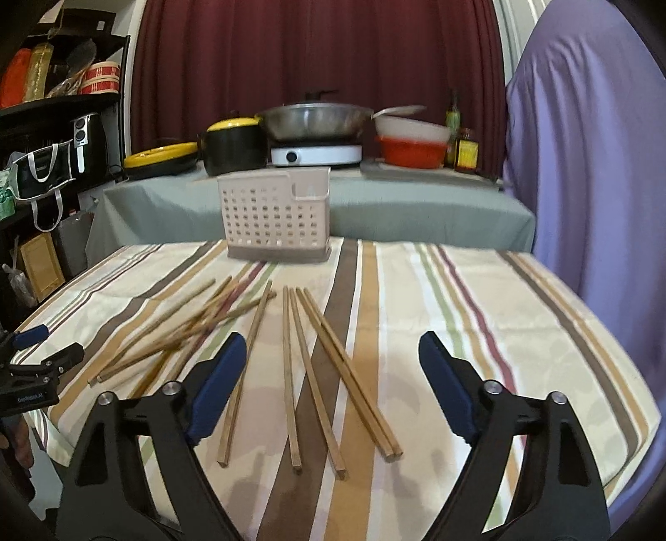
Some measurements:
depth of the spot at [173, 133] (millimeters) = 966
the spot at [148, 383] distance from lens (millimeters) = 181
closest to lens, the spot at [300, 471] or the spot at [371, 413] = spot at [300, 471]
